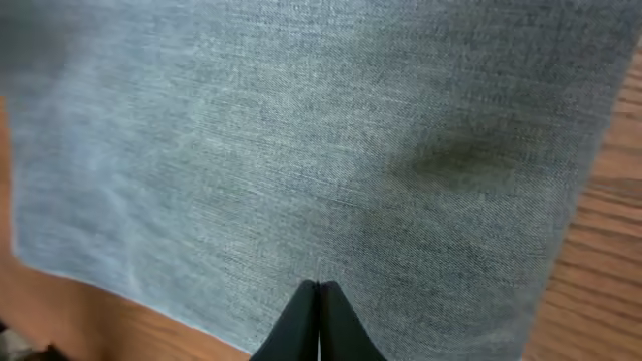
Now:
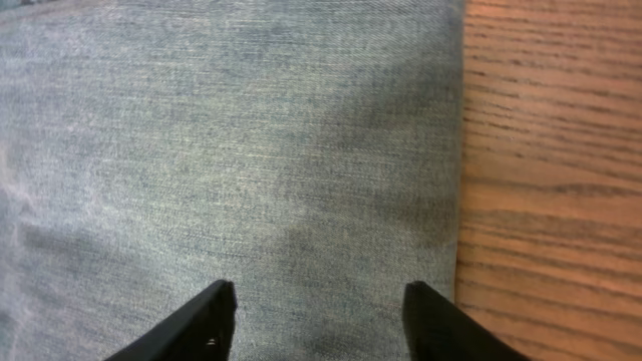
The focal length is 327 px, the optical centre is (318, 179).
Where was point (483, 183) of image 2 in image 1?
[615, 152]
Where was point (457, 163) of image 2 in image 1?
[593, 132]
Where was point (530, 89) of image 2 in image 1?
out of view
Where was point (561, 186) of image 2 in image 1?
out of view
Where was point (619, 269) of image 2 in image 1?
out of view
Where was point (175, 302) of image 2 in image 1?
[288, 240]
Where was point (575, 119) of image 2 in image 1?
out of view
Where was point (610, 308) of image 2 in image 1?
out of view
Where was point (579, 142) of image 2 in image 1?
out of view
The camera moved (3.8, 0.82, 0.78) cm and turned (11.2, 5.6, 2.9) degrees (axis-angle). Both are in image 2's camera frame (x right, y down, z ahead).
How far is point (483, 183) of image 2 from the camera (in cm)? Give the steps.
In image 1: (615, 152)
Lens distortion: small
Without the rotation = (615, 152) rotated by (-11.2, -5.6, -2.9) degrees = (561, 203)
Parallax in x = 561 - 483 = 78 px
Pixels from centre = 561 - 318 = 243 px
Depth = (focal length * move right - pixels from centre * move ahead) / parallax = (327 * 3.8 - 243 * 0.78) / 78 = (1242.6 - 189.54) / 78 = 1053.06 / 78 = 13.5 cm
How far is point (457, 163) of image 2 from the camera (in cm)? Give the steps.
In image 1: (593, 132)
Lens distortion: small
Without the rotation = (593, 132) rotated by (-11.2, -5.6, -2.9) degrees = (539, 185)
Parallax in x = 539 - 457 = 82 px
Pixels from centre = 539 - 318 = 221 px
Depth = (focal length * move right - pixels from centre * move ahead) / parallax = (327 * 3.8 - 221 * 0.78) / 82 = (1242.6 - 172.38) / 82 = 1070.22 / 82 = 13.1 cm
